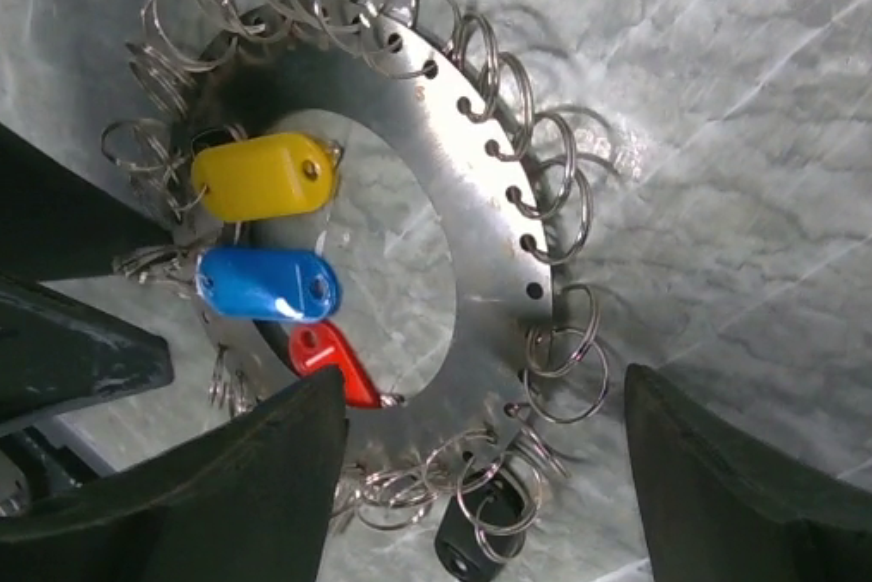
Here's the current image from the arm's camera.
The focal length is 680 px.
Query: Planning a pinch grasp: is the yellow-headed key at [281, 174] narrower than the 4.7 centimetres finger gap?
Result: Yes
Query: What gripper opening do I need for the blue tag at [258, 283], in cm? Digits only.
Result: 2.1
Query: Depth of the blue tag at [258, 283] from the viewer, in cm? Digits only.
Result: 19.9
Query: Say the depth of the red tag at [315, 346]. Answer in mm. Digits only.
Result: 207
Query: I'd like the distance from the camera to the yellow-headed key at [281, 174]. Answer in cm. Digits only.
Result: 18.1
